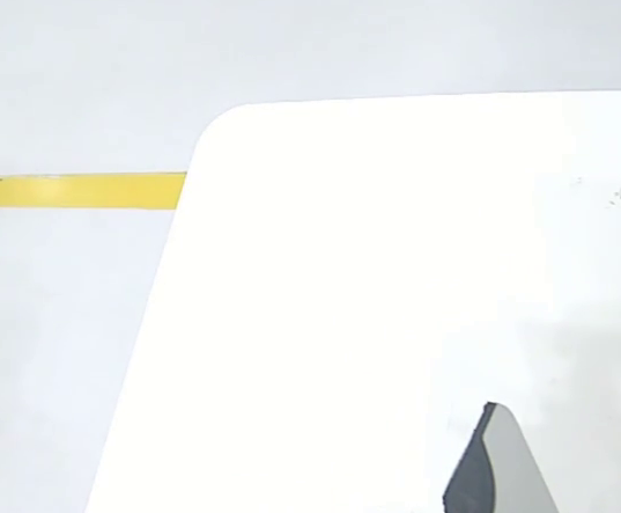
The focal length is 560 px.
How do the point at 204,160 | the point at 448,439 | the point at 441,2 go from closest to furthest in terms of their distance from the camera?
the point at 448,439 → the point at 204,160 → the point at 441,2

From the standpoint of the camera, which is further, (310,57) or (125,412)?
(310,57)

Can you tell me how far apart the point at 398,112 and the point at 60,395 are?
3.276ft

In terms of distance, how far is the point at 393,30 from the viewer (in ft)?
4.755

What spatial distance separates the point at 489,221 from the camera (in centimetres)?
48.1

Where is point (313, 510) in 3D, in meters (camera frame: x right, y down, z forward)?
(0.007, 0.190, 0.400)

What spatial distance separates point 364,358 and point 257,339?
9.2 centimetres

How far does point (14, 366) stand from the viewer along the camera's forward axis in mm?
1243

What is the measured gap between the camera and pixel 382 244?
49.2 centimetres

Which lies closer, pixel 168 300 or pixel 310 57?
pixel 168 300

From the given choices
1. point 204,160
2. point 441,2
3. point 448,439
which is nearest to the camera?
point 448,439

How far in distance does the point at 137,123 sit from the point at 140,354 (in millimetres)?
1158

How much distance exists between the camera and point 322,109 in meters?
0.570

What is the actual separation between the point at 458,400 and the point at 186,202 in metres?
0.314

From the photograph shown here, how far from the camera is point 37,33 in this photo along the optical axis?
1.817 m

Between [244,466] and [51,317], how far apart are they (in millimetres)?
1037

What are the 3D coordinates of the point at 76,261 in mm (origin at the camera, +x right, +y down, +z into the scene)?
(-582, 0, 1349)

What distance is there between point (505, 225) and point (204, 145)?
0.295 m

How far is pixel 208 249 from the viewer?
0.528 metres

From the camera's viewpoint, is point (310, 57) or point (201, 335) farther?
point (310, 57)

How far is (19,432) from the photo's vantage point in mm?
1154

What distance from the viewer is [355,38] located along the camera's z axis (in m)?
1.464

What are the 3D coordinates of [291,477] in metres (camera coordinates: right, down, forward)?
(-0.011, 0.170, 0.415)
